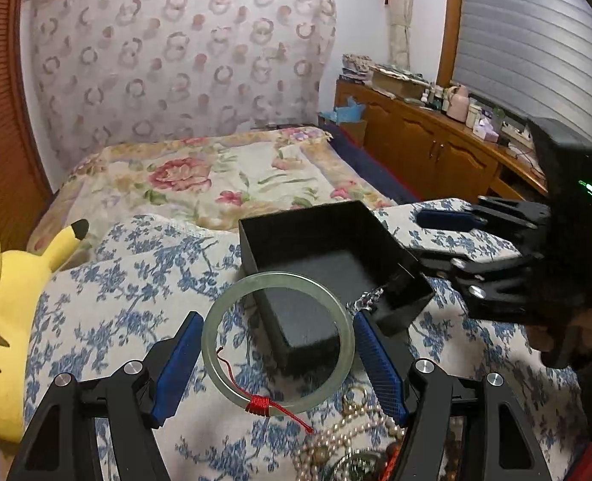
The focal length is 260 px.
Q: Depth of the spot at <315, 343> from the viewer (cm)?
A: 15.0
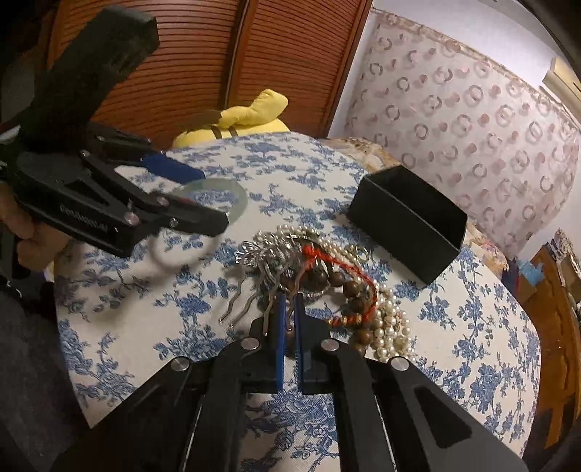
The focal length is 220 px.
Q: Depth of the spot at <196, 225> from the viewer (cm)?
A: 11.6
